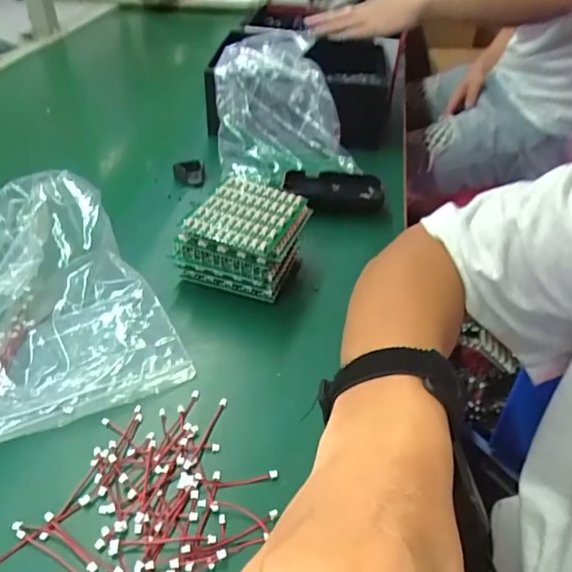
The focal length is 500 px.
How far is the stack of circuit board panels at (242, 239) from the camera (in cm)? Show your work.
Opposite edges: (183, 221), (295, 260)
True size ≈ 10.6 cm
Apparent size = √((295 - 183)² + (260 - 221)²) = 119 px
Depth = focal length · true size / apparent size = 500 · 10.6 / 119 = 44.5 cm
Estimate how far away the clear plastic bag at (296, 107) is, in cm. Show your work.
Opposite edges: (278, 29), (278, 186)
True size ≈ 19.1 cm
Apparent size = 186 - 29 = 157 px
Depth = focal length · true size / apparent size = 500 · 19.1 / 157 = 60.8 cm
